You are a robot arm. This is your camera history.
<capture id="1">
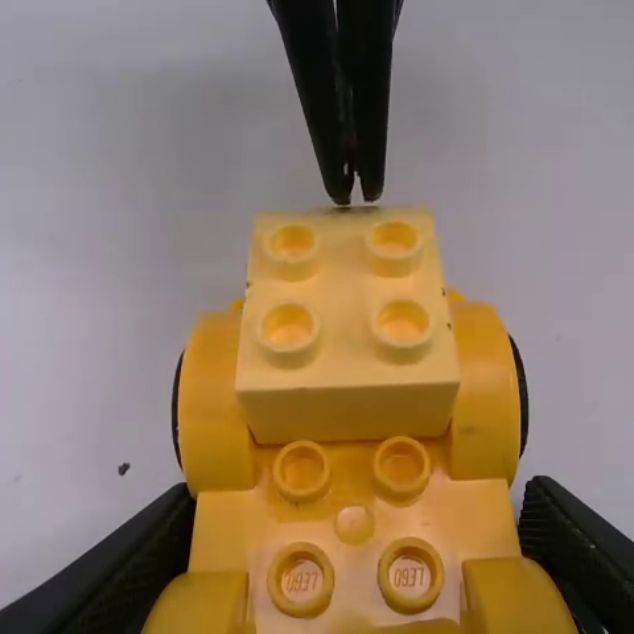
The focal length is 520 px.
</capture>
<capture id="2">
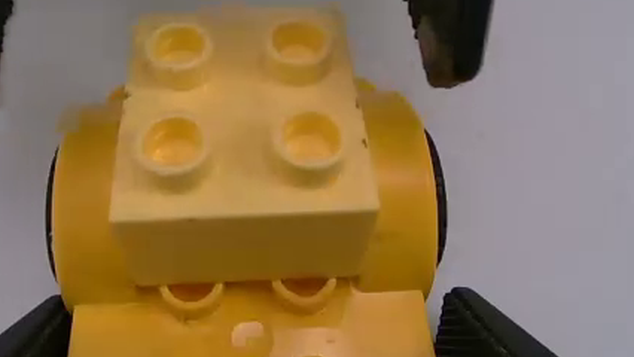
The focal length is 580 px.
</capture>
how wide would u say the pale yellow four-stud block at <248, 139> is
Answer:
Approximately 0.032m.
